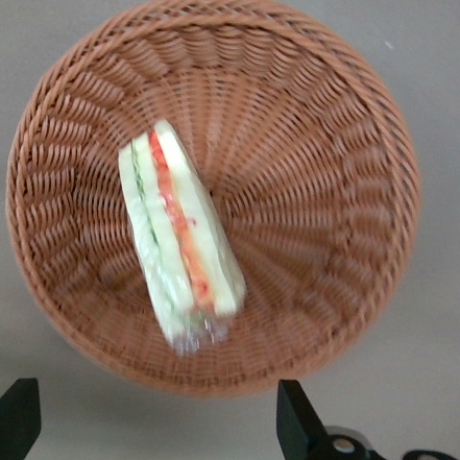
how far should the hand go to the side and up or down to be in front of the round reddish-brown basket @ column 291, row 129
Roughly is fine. right: 0.09 meters, then up: 0.12 meters
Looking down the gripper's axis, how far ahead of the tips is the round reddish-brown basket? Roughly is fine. about 0.17 meters
